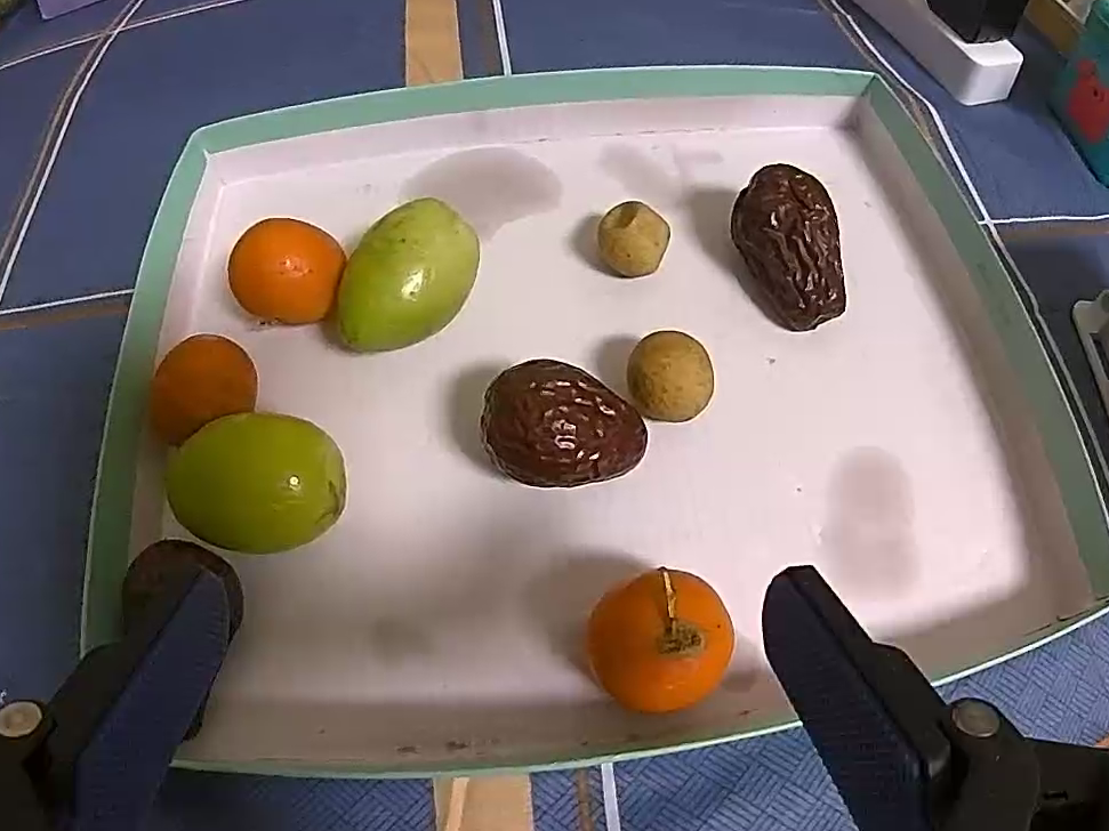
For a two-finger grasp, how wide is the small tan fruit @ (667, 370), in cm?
Somewhere near 2.4 centimeters.

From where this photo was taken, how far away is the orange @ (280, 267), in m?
Looks like 0.208 meters.

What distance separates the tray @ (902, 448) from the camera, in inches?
About 7.6 inches from the camera.

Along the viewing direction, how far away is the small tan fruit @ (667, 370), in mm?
It's 189 millimeters away.

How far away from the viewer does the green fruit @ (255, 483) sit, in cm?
Depth: 16.9 centimeters.

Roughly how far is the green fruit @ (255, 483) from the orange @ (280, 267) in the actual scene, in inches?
Best guess: 2.8 inches.

